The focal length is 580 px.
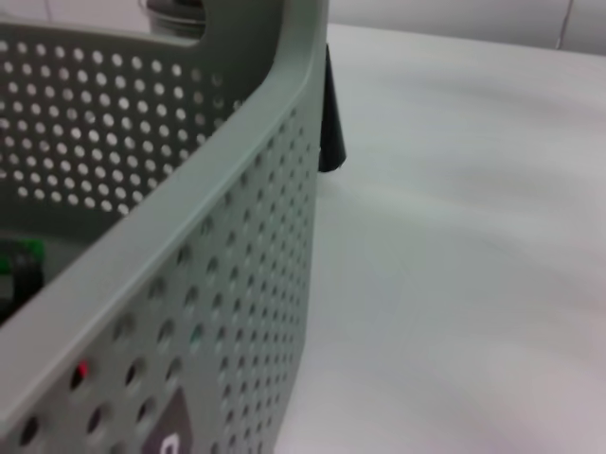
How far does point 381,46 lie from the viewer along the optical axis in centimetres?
66.5

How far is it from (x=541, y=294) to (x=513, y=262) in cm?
2.9

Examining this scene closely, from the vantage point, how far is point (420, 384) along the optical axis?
10.27 inches

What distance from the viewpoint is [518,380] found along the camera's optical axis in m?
0.265

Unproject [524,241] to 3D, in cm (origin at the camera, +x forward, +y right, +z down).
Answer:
(35.7, 14.0, 0.7)

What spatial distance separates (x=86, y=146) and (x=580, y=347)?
0.263 metres

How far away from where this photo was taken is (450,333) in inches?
11.37

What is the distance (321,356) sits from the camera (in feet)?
0.900

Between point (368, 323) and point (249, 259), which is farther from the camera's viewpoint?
point (368, 323)

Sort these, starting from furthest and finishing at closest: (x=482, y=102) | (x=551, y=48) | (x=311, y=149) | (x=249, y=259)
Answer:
(x=551, y=48) → (x=482, y=102) → (x=311, y=149) → (x=249, y=259)

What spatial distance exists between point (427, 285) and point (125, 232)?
254 mm

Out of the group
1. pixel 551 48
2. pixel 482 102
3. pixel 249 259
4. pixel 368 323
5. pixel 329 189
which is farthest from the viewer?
pixel 551 48

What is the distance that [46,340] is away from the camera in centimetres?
6.9

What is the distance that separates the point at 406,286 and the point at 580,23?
0.526 m

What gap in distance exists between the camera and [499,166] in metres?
0.435

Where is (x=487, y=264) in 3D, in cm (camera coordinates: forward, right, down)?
(33.7, 11.1, 1.9)

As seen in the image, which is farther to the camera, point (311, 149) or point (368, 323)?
point (368, 323)

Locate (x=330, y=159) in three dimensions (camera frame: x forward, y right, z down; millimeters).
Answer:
(378, 23, -47)

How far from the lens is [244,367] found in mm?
161

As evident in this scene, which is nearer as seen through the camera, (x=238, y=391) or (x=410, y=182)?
(x=238, y=391)

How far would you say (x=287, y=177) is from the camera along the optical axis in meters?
0.171

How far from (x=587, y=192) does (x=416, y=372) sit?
22.4 centimetres

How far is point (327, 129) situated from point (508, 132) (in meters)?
0.197
